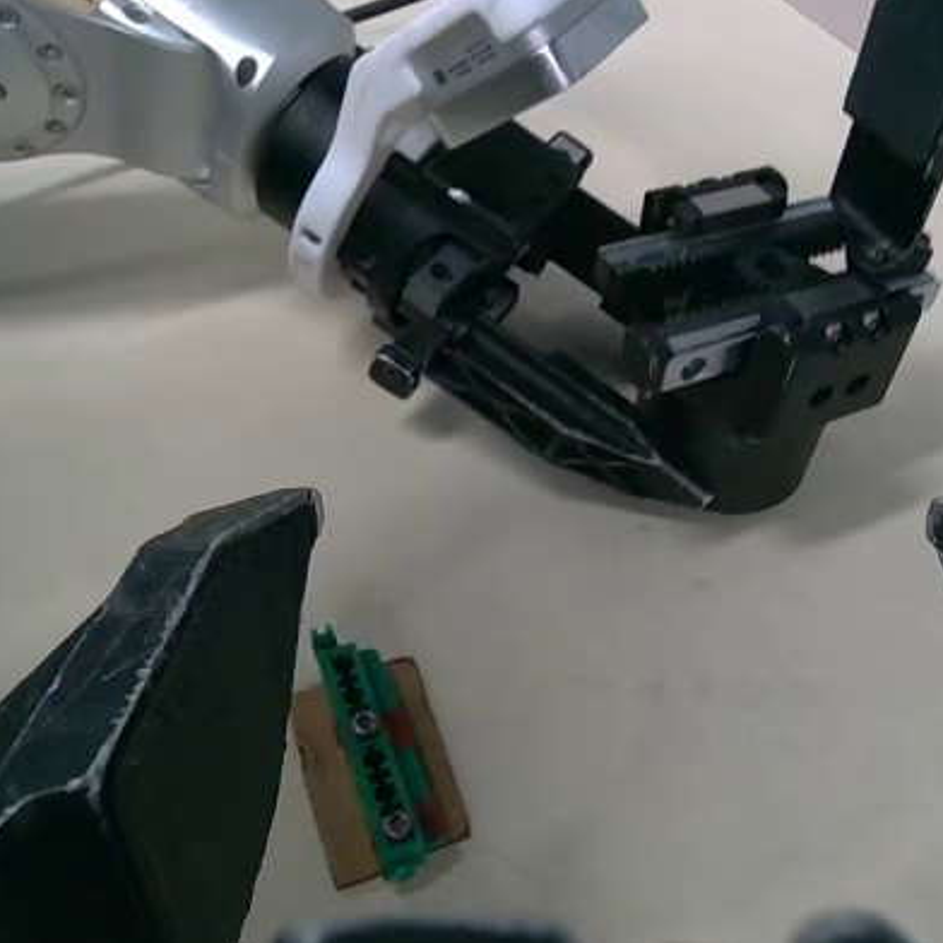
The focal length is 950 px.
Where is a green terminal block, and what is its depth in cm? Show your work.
Pixel: (400, 804)
Endpoints: (347, 645), (418, 867)
Span in the image = √((418 - 347)² + (867 - 645)²) = 233 px
Real span ≈ 4.5 cm
Depth = focal length × real span / span in the image = 950 × 4.5 / 233 = 18.3 cm
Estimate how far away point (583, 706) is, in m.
0.202
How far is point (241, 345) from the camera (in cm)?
26.6
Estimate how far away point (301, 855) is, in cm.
17.8
